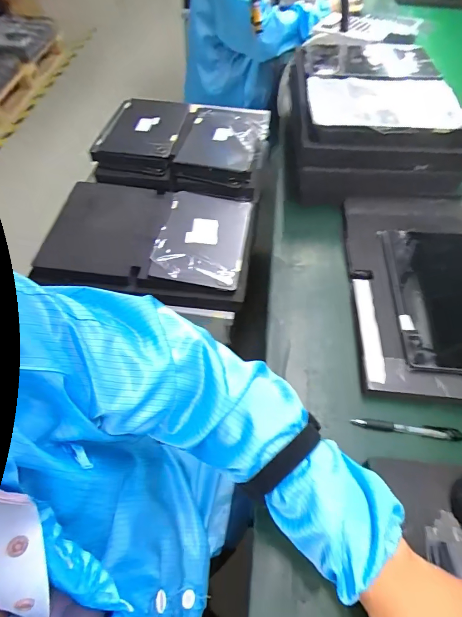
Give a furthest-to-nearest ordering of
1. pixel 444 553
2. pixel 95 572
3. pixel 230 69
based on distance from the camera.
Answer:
pixel 230 69 > pixel 444 553 > pixel 95 572

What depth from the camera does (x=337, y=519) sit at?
0.306m

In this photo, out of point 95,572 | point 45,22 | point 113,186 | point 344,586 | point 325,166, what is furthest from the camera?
point 45,22

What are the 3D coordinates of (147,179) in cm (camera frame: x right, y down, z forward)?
(-19.1, -29.7, 83.6)

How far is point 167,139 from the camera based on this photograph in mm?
812

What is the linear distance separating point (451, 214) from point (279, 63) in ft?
2.784

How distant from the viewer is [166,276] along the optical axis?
2.206 ft

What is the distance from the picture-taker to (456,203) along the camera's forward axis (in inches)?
26.43

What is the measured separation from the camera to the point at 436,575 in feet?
1.024

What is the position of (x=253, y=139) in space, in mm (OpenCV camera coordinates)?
(54, -408, 878)

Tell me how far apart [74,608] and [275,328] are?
1.274ft

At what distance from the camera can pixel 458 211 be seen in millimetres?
657

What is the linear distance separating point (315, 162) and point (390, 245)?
197 mm

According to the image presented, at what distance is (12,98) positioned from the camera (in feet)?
6.318

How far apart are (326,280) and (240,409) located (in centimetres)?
33.8

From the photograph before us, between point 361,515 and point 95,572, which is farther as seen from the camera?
point 361,515

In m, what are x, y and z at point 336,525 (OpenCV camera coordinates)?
(0.088, 0.182, 0.305)

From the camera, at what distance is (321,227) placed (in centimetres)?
66.4

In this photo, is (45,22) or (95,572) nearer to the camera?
(95,572)

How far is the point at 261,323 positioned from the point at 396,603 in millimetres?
487

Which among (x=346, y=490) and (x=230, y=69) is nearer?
(x=346, y=490)

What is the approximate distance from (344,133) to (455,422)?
1.573 ft

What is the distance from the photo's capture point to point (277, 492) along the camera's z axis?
33.0cm
